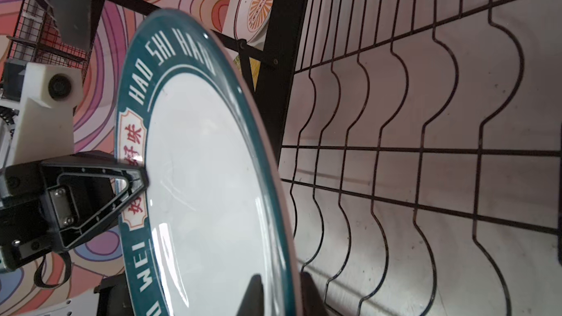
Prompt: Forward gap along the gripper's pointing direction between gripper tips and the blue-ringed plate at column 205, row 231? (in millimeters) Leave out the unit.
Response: 57

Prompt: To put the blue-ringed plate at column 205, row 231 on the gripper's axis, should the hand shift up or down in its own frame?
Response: down

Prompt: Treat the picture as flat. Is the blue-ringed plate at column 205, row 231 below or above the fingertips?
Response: above

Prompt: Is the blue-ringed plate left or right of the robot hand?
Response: left

